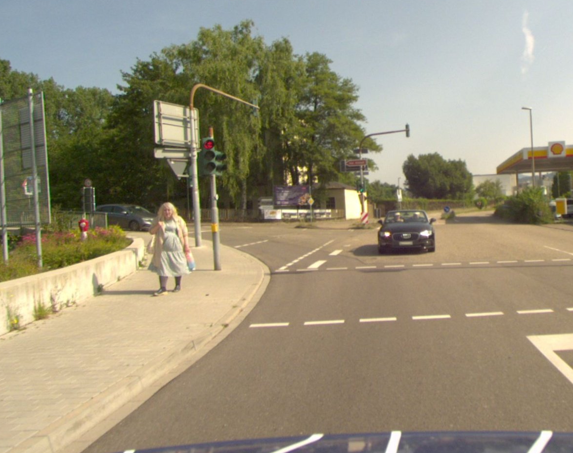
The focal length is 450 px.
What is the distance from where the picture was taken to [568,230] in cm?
1874

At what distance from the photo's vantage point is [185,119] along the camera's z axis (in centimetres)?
1763

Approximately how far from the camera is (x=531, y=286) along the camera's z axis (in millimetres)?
7320

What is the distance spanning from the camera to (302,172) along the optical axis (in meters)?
45.1

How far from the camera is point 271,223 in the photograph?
36207 mm

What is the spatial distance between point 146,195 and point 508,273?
43.8 metres

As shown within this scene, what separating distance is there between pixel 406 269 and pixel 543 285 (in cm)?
359

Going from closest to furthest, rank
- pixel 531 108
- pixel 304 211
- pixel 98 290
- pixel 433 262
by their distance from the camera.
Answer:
pixel 98 290 → pixel 433 262 → pixel 531 108 → pixel 304 211

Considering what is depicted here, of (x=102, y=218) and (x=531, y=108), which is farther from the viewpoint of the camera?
(x=531, y=108)

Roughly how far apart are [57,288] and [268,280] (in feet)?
14.1

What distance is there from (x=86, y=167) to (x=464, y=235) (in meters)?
34.4

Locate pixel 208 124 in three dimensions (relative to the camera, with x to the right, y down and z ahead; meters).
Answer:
(-4.98, -7.12, 32.81)

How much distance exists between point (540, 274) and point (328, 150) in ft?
93.9

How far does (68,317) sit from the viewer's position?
25.7ft

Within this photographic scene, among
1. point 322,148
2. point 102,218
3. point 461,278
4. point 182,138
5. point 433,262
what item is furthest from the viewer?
point 322,148

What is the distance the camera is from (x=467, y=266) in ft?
33.4

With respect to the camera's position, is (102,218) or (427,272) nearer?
(427,272)

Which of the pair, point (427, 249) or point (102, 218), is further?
point (102, 218)

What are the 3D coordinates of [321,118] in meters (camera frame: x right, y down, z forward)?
(3.20, -9.13, 37.81)

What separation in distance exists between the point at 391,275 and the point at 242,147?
2425 cm

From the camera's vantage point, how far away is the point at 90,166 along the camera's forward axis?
43.7 metres

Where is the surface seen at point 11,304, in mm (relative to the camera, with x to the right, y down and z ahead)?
(-3282, 956, 6647)

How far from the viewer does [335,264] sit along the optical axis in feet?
41.4
